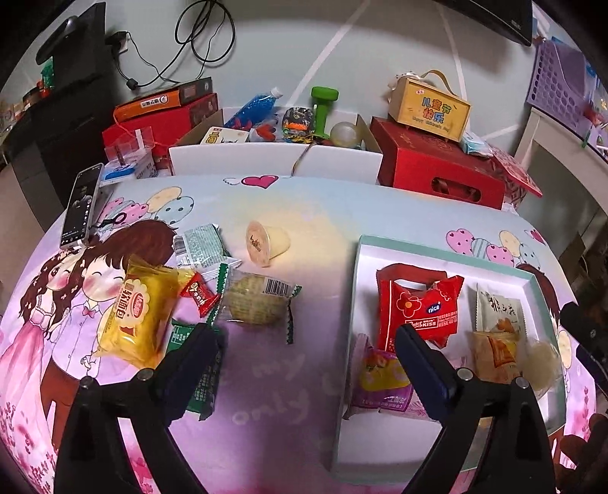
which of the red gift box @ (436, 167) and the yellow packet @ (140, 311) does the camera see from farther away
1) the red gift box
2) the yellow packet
1
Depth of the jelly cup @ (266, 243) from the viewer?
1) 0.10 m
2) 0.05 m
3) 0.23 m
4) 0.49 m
3
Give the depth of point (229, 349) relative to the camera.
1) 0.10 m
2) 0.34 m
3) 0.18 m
3
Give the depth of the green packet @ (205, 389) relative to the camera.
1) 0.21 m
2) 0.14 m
2
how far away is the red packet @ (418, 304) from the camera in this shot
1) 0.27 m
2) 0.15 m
2
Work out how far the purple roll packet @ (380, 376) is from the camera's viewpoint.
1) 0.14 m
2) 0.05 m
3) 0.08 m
1
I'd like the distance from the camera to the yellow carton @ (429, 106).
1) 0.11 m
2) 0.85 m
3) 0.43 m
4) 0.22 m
3
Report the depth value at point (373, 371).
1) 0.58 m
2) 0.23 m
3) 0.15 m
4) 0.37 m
3
